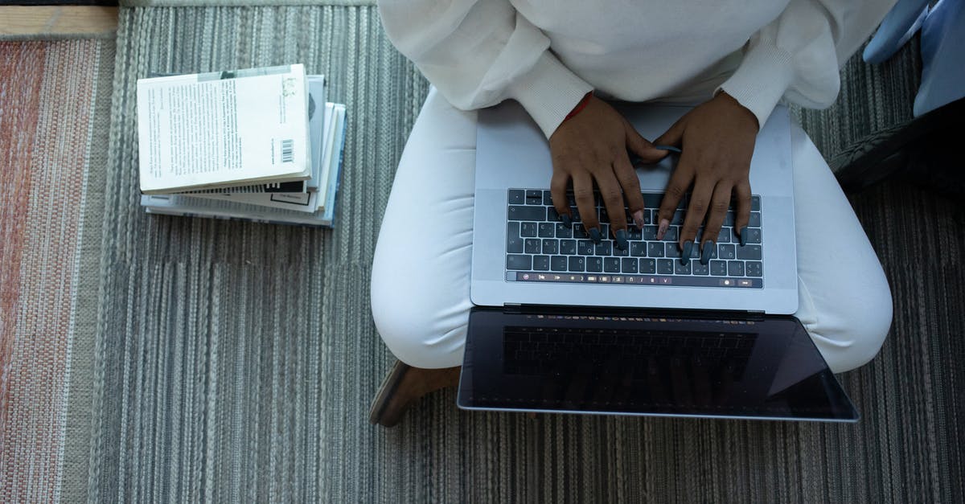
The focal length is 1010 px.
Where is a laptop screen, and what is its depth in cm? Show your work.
Position in the image: (646, 366)
Edges: (464, 358), (838, 383)
Apparent span = sqrt((838 - 464)^2 + (383 - 358)^2) = 375 px
Real span ≈ 35.0 cm
Depth = focal length * real span / apparent span = 1010 * 35.0 / 375 = 94.3 cm
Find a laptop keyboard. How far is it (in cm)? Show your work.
Position in the image: (631, 264)
Edges: (507, 239), (762, 260)
Apparent span = sqrt((762 - 507)^2 + (260 - 239)^2) = 256 px
Real span ≈ 26.1 cm
Depth = focal length * real span / apparent span = 1010 * 26.1 / 256 = 103.0 cm
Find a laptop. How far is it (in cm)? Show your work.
Position in the image: (634, 296)
Edges: (474, 246), (851, 403)
Apparent span = sqrt((851 - 474)^2 + (403 - 246)^2) = 408 px
Real span ≈ 41.1 cm
Depth = focal length * real span / apparent span = 1010 * 41.1 / 408 = 101.7 cm
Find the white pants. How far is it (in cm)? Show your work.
Position in the image: (445, 250)
Edges: (379, 239), (881, 269)
Apparent span = sqrt((881 - 379)^2 + (269 - 239)^2) = 503 px
Real span ≈ 52.6 cm
Depth = focal length * real span / apparent span = 1010 * 52.6 / 503 = 105.6 cm
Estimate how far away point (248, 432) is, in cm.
134.8
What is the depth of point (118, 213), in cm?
139.2
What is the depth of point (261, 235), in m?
1.388
